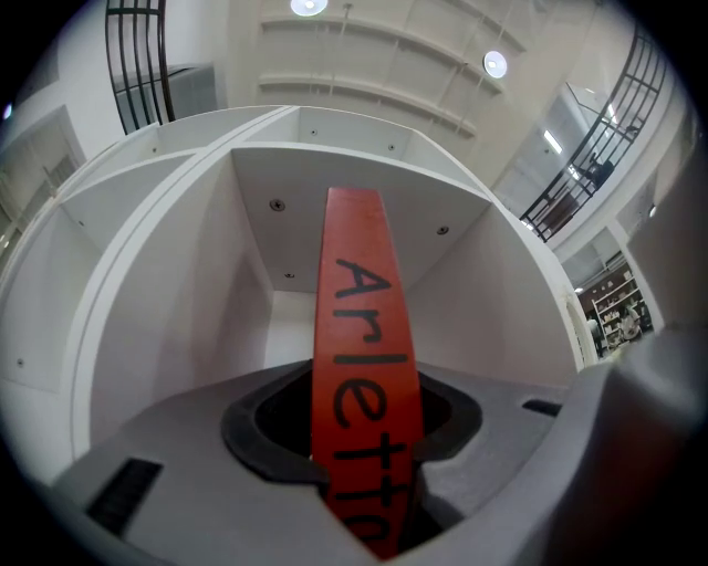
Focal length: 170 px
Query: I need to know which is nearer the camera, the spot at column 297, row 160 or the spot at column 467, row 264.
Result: spot at column 297, row 160
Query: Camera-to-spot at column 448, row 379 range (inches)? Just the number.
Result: 2.4
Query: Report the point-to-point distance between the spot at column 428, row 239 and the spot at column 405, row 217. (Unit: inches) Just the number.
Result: 2.0
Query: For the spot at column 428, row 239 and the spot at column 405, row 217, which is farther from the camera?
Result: spot at column 428, row 239
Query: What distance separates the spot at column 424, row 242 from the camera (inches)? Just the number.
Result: 7.9
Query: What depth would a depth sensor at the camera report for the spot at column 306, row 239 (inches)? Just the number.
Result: 7.4
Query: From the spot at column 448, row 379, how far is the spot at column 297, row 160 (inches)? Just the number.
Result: 6.7
